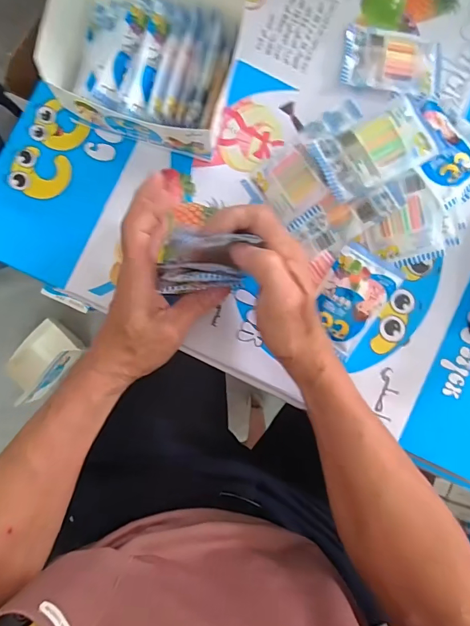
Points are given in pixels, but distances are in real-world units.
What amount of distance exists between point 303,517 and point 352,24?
514mm

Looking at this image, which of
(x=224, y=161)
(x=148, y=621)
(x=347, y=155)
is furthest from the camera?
(x=224, y=161)

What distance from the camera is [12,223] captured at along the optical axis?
0.396 metres

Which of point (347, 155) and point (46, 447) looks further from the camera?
point (347, 155)

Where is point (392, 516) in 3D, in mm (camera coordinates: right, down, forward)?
(117, 151, 302)

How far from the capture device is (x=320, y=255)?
39.9cm

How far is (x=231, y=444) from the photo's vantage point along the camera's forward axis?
21.16 inches

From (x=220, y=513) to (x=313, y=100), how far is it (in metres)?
0.418

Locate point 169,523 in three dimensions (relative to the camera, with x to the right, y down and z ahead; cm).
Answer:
(-5.7, 18.4, 35.7)

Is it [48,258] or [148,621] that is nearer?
[148,621]

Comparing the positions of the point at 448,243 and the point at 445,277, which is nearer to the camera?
the point at 448,243

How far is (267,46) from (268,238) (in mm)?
242

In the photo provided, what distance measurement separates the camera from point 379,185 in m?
0.371

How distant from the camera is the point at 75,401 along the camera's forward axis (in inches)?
12.90

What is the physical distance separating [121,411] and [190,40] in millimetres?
371

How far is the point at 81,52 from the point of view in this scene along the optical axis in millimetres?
372

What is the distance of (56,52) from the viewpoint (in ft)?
1.106

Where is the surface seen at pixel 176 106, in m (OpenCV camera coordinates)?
(-0.049, -0.173, 0.343)

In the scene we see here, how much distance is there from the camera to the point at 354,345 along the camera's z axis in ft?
1.341

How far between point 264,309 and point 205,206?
0.158 m

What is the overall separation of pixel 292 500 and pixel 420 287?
26.3 centimetres

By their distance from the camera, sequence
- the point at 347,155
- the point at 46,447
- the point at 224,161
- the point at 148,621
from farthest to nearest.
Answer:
the point at 224,161
the point at 347,155
the point at 46,447
the point at 148,621

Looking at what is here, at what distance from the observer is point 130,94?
34.6cm
